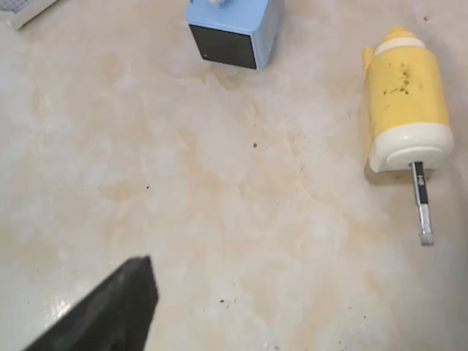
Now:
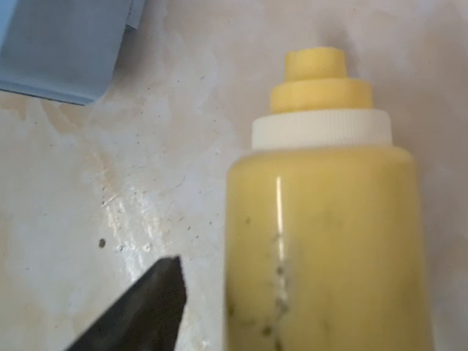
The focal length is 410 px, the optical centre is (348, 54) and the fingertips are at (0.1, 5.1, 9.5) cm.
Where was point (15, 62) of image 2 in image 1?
[261, 30]
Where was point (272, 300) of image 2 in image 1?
[402, 81]
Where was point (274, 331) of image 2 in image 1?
[404, 89]
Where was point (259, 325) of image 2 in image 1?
[399, 89]
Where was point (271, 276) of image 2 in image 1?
[401, 75]
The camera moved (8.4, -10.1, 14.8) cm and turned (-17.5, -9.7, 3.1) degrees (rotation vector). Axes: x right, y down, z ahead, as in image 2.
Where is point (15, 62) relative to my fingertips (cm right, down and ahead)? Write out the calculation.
Same point in image 1: (261, 30)
Lens distortion: small
Without the rotation = (261, 30) rotated by (17.5, 9.7, -3.1) degrees = (324, -97)
Shift in x = 324 - 15 = 309 px
Pixels from centre = 324 - 348 = -24 px
Depth = (focal length × move right - pixels from centre × move ahead) / shift = (410 × 8.4 - (-24) × 14.8) / 309 = (3444 - (-355.2)) / 309 = 3799.2 / 309 = 12.3 cm
Right of the camera = (x - centre x) × depth / focal length = (15 - 348) × 12.3 / 410 = -10.0 cm
Down from the camera = (y - centre y) × depth / focal length = (62 - 54) × 12.3 / 410 = 0.2 cm
From the fingertips = (right, down, depth) - fingertips = (-10.0, 0.2, 12.3) - (0.1, 5.1, 9.5) = (-10.1, -4.9, 2.8) cm
Between the fingers? no
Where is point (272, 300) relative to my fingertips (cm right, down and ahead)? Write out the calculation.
Same point in image 1: (402, 81)
Lens distortion: small
Without the rotation = (402, 81) rotated by (17.5, 9.7, -3.1) degrees = (476, -53)
Shift in y = -53 - 300 = -353 px
Pixels from centre = -53 - 54 = -107 px
Depth = (focal length × move down - pixels from centre × move ahead) / shift = (410 × (-10.1) - (-107) × 14.8) / (-353) = (-4141 - (-1583.6)) / (-353) = -2557.4 / (-353) = 7.2 cm
Right of the camera ≈ -1.3 cm
Down from the camera ≈ 4.1 cm
From the fingertips = (right, down, depth) - fingertips = (-1.3, 4.1, 7.2) - (0.1, 5.1, 9.5) = (-1.4, -1.0, -2.3) cm
Between the fingers? no
